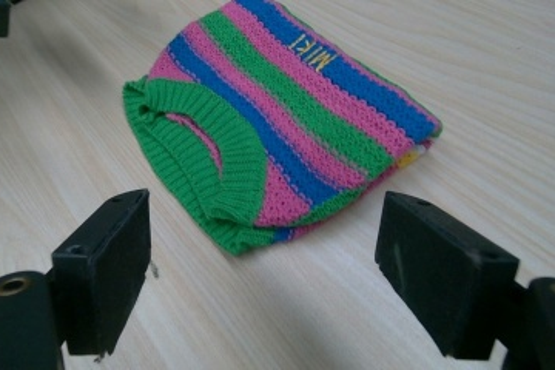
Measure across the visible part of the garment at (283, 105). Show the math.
Real size ≈ 12.7 cm
Opposite edges: (175, 196), (346, 54)
Size in the image = √((346 − 175)² + (196 − 54)²) = 222 px
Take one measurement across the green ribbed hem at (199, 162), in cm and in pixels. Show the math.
Real size ≈ 5.9 cm
Opposite edges: (167, 187), (249, 124)
Size in the image = √((249 − 167)² + (187 − 124)²) = 103 px
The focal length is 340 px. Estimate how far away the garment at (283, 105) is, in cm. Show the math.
Distance from the camera = focal length × real size ÷ size in the image = 340 × 12.7 ÷ 222 = 19.5 cm
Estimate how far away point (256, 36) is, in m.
0.217
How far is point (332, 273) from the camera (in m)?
0.160
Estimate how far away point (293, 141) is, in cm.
18.1
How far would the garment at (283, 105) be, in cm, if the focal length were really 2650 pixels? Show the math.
Distance from the camera = focal length × real size ÷ size in the image = 2650 × 12.7 ÷ 222 = 151.6 cm
